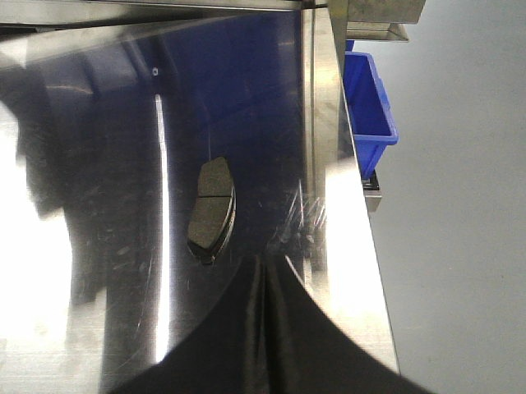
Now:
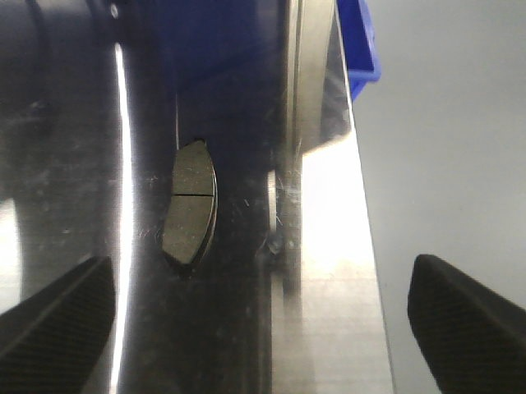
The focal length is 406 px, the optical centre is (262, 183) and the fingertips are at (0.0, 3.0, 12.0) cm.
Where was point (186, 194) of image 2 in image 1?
[209, 196]
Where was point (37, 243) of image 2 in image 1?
[85, 239]
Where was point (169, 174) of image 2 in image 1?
[196, 183]
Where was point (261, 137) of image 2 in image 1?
[274, 155]
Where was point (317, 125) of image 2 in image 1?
[324, 145]
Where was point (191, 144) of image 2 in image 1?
[214, 159]
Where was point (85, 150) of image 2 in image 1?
[128, 170]
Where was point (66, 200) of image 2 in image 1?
[112, 207]
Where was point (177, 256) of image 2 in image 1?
[199, 242]
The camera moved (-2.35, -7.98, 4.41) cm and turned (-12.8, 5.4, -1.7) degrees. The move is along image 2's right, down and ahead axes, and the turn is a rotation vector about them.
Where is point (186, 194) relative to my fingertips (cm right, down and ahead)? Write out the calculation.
Match in image 1: (209, 196)
Lens distortion: small
With the camera's turn undone = (209, 196) rotated by (12.8, -5.4, 1.7) degrees = (169, 101)
Shift in y = 101 − 194 = -93 px
Pixels from centre = 101 − 183 = -82 px
Depth = (focal length × move down − pixels from centre × move ahead) / shift = (406 × (-7.98) − (-82) × 4.41) / (-93) = (-3239.88 − (-361.62)) / (-93) = -2878.26 / (-93) = 30.9 cm
Right of the camera = (x − centre x) × depth / focal length = (186 − 262) × 30.9 / 406 = -5.8 cm
Down from the camera = (y − centre y) × depth / focal length = (194 − 183) × 30.9 / 406 = 0.8 cm
From the fingertips = (right, down, depth) − fingertips = (-5.8, 0.8, 30.9) − (0.0, 3.0, 12.0) = (-5.8, -2.2, 18.9) cm
Is that point where the fingertips would close? no
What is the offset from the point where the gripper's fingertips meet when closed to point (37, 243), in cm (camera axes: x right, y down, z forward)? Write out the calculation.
Match in image 1: (85, 239)
Lens distortion: small
With the camera's turn undone = (85, 239) rotated by (12.8, -5.4, 1.7) degrees = (38, 142)
Shift in y = 142 − 243 = -101 px
Pixels from centre = 142 − 183 = -41 px
Depth = (focal length × move down − pixels from centre × move ahead) / shift = (406 × (-7.98) − (-41) × 4.41) / (-101) = (-3239.88 − (-180.81)) / (-101) = -3059.07 / (-101) = 30.3 cm
Right of the camera ≈ -16.6 cm
Down from the camera ≈ 4.4 cm
From the fingertips = (right, down, depth) − fingertips = (-16.6, 4.4, 30.3) − (0.0, 3.0, 12.0) = (-16.6, 1.4, 18.3) cm
Is that point where the fingertips would close? no
